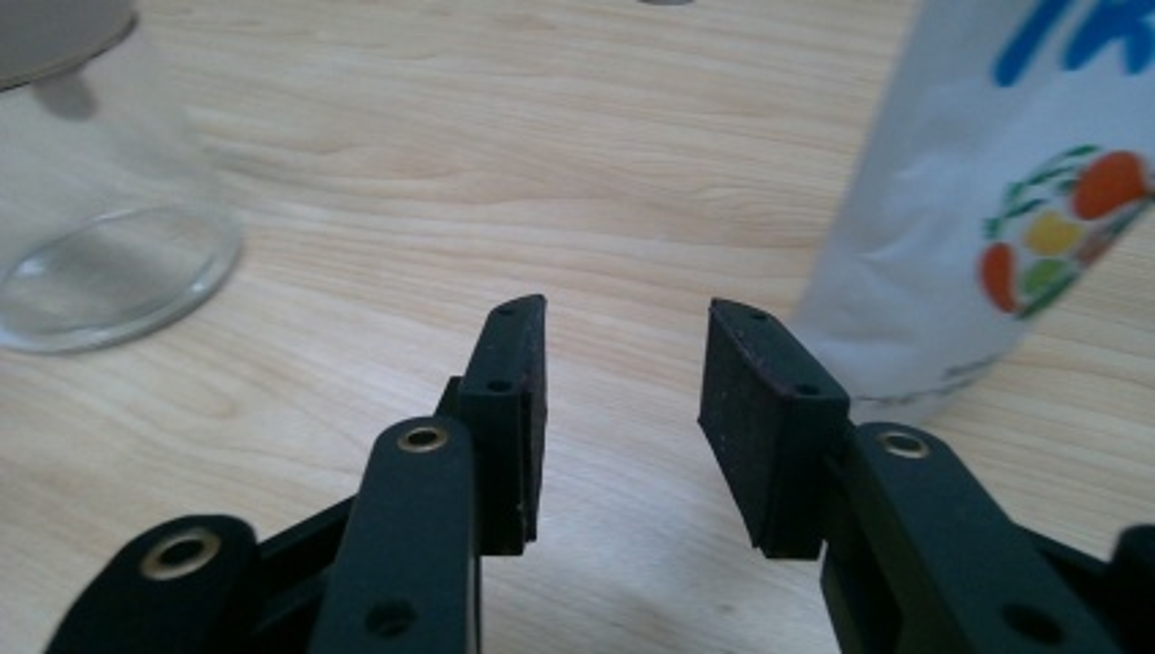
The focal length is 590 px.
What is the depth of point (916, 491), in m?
0.06
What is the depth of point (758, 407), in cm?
8.0
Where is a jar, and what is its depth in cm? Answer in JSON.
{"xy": [104, 205], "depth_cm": 15.2}
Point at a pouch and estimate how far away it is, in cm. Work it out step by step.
Pixel: (1006, 205)
Opposite edges: (863, 150), (1107, 252)
Size in the image = √((1107 − 863)² + (252 − 150)²) = 264 px
Actual size ≈ 5.1 cm
Distance from the camera = focal length × actual size ÷ size in the image = 590 × 5.1 ÷ 264 = 11.4 cm
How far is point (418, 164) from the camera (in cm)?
24.6
